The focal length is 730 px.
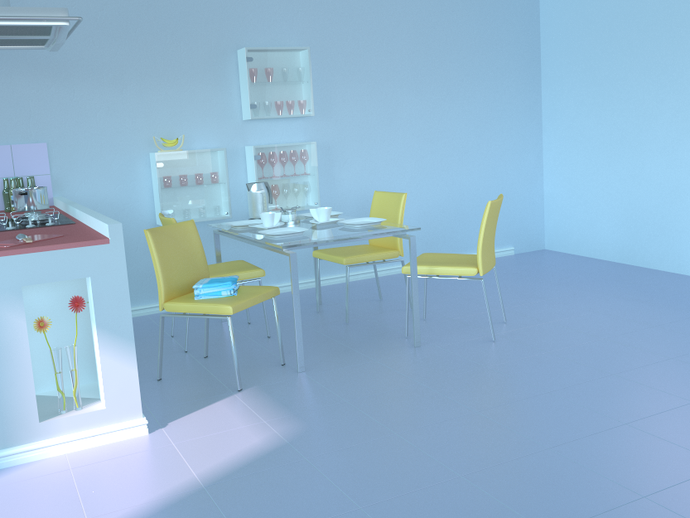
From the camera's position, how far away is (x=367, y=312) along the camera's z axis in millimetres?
4413

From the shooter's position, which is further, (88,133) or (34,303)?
(88,133)

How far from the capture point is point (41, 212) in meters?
3.91

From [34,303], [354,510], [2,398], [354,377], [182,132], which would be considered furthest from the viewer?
[182,132]

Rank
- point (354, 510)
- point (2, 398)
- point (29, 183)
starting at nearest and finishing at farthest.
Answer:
point (354, 510) → point (2, 398) → point (29, 183)

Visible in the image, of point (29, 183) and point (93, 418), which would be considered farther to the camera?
point (29, 183)

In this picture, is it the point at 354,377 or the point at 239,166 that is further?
the point at 239,166

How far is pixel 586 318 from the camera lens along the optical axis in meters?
3.97

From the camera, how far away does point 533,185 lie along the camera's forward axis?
19.7 ft

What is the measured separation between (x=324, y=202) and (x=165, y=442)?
2751 millimetres

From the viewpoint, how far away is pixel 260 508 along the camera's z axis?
217cm

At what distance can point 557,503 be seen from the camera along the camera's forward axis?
2.10 metres

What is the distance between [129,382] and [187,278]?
0.82 meters

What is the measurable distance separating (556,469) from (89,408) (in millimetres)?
1651

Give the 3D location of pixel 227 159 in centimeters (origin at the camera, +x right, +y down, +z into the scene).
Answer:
(-77, -65, 482)

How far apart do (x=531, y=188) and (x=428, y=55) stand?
1426 mm

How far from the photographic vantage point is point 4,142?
4.21 metres

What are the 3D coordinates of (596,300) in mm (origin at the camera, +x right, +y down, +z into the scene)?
(1484, 243, 4345)

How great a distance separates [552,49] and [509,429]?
3.99 metres

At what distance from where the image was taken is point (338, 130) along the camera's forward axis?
16.9ft

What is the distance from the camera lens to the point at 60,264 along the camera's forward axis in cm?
256

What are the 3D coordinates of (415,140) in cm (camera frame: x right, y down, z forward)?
(52, -88, 545)

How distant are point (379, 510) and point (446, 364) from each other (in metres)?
1.32
